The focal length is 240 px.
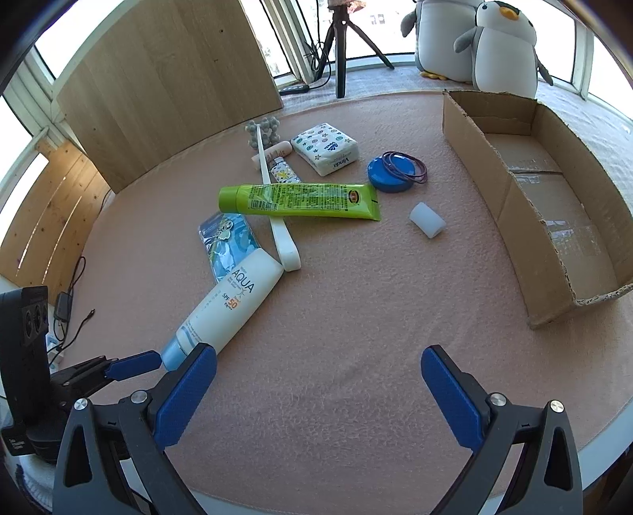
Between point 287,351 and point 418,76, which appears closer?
point 287,351

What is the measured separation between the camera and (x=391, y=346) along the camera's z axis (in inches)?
6.64

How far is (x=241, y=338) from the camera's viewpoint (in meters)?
0.205

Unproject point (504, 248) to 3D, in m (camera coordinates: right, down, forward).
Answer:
(0.166, -0.024, 0.170)

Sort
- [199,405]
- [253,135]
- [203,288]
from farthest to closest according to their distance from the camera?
[253,135] → [203,288] → [199,405]

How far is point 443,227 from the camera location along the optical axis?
0.190m

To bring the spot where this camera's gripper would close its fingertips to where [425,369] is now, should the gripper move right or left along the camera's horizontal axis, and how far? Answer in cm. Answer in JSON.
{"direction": "right", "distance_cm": 4.9}

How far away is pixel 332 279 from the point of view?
0.206 meters

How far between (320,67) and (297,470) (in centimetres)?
62.5

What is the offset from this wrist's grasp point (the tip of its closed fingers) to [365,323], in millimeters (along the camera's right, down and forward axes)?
(35, 0, 52)

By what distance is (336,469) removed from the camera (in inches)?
5.42

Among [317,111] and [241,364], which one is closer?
[241,364]

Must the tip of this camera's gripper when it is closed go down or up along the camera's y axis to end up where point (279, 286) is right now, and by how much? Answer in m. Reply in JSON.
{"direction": "up", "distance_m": 0.026}

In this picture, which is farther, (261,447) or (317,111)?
(317,111)

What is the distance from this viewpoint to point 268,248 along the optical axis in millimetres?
238

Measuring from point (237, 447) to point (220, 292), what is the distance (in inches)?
5.41

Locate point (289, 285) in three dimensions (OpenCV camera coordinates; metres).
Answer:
(-0.025, 0.009, 0.215)

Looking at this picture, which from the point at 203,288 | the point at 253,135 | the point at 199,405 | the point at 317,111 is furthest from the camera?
the point at 317,111

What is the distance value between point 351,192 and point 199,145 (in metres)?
0.396

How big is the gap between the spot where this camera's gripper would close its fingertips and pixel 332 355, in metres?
0.055

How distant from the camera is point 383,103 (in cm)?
30.9

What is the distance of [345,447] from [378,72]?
0.620 meters

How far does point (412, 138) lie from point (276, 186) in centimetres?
18.2

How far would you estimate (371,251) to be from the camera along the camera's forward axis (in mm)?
206

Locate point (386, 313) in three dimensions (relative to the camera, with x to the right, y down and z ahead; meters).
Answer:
(0.053, 0.029, 0.180)

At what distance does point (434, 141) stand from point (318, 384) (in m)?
0.295

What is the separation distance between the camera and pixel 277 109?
39.0 centimetres
